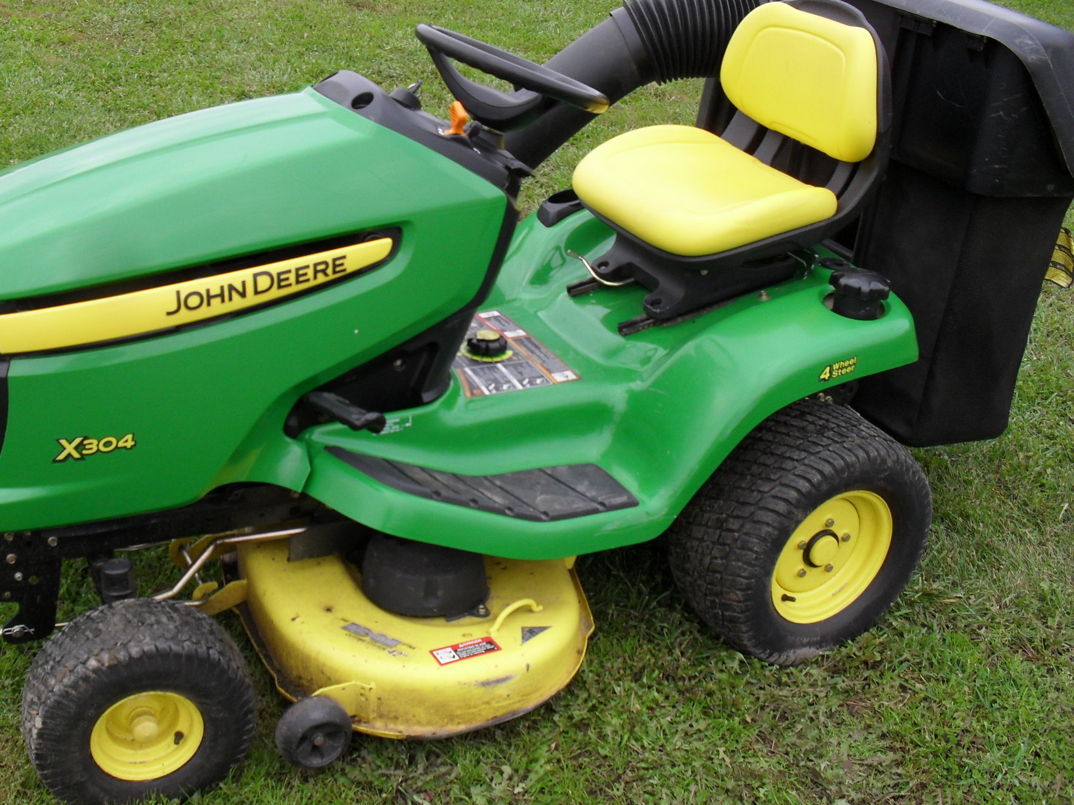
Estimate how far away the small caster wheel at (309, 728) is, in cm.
218.5
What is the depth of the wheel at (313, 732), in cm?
218.5
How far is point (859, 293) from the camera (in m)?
2.29
